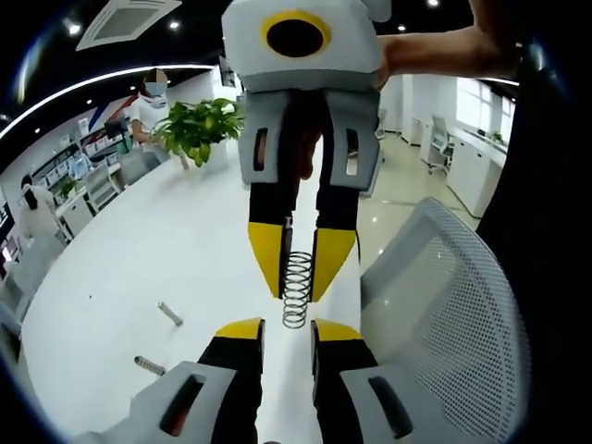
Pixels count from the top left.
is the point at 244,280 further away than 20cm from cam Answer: Yes.
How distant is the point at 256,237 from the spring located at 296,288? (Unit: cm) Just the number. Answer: 3.9
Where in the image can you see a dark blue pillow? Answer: No dark blue pillow visible.
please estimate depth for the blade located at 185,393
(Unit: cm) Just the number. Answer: No blade in this image.
